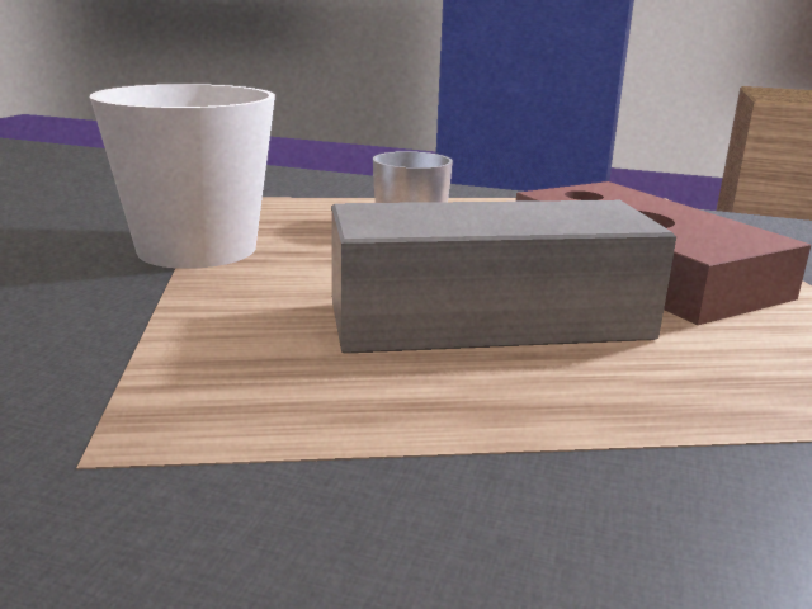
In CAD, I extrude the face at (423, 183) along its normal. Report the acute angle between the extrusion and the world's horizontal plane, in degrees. 3 deg
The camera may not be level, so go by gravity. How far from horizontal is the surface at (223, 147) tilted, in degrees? 81 deg
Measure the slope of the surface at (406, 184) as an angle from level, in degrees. 87 deg
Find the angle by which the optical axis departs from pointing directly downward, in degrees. 67 deg
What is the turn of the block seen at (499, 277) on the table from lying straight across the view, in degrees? 9 deg
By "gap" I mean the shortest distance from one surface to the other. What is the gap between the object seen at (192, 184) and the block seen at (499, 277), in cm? 7 centimeters
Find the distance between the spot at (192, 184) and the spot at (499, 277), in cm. 16 centimeters
